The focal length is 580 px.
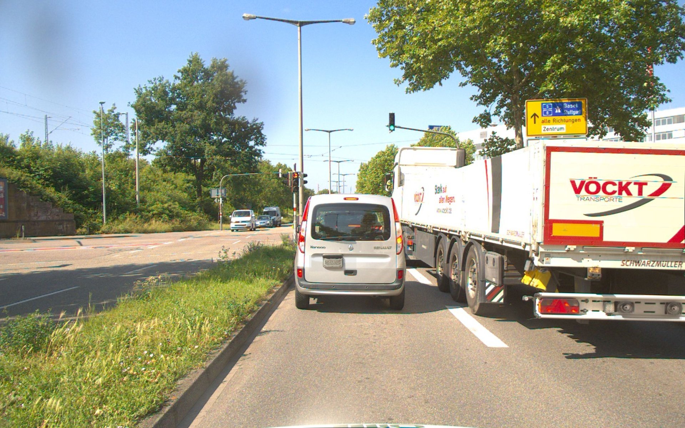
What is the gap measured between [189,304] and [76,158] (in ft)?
164

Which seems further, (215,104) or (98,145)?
(215,104)

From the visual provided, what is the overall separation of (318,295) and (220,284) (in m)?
1.77

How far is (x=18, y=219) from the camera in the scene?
42916 mm

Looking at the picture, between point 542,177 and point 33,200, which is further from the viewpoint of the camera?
point 33,200

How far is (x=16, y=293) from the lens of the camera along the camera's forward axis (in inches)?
493

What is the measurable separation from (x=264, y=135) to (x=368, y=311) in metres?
72.1

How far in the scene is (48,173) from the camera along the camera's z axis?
4627 centimetres

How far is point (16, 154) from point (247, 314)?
4716cm

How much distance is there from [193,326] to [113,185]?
46628 millimetres

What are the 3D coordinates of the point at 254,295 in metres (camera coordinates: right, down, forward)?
(-1.36, 1.18, 8.37)

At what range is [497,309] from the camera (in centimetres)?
861

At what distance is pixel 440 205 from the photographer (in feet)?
38.2

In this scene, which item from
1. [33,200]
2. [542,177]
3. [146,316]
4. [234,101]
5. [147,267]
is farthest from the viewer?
[234,101]

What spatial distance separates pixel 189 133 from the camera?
71694mm

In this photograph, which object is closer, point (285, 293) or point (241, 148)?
point (285, 293)

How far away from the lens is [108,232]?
46699 mm

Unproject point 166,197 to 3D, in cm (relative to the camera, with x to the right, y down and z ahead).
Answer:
(-1731, -123, 5499)

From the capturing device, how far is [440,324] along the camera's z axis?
799cm

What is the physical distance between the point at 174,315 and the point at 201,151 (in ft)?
222

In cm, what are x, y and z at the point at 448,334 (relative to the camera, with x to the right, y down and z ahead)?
(129, 152, 737)

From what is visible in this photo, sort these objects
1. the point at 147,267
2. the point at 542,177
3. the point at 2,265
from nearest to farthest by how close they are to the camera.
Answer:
the point at 542,177, the point at 147,267, the point at 2,265

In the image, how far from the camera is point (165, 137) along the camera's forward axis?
71219 millimetres
